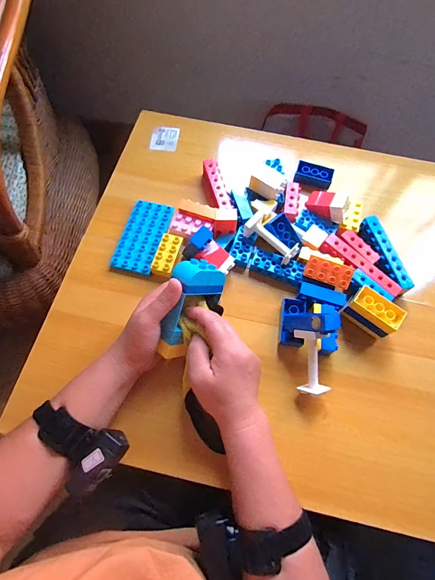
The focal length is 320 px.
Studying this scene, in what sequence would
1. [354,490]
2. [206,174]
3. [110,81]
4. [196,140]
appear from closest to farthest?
[354,490] < [206,174] < [196,140] < [110,81]

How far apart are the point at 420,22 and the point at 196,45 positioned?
2.209 ft

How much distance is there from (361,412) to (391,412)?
0.136 feet

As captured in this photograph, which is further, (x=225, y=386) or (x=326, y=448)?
(x=326, y=448)

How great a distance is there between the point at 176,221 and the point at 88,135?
621 millimetres

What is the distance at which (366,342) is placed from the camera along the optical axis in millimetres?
454

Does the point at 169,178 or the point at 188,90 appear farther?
the point at 188,90

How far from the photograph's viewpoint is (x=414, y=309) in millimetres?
474

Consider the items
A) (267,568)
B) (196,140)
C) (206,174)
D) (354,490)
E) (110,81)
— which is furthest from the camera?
(110,81)

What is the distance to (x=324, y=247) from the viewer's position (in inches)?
19.22

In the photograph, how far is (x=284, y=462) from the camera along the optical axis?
1.301ft

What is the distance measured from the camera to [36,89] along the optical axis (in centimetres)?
74.5

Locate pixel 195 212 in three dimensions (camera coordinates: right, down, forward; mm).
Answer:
(-36, -123, 512)

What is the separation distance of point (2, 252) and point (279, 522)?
0.623m

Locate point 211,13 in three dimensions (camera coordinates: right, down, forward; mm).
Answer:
(-17, -780, 908)

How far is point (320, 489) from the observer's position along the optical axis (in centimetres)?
38.9

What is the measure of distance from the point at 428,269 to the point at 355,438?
0.318m

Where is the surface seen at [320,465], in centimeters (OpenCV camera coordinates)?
(12.8, 21.8, 39.9)

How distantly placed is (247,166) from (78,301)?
14.09 inches

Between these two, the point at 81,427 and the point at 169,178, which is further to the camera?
the point at 169,178

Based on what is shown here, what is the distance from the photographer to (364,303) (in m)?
0.434

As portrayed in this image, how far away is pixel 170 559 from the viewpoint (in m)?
0.313

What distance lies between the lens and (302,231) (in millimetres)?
497
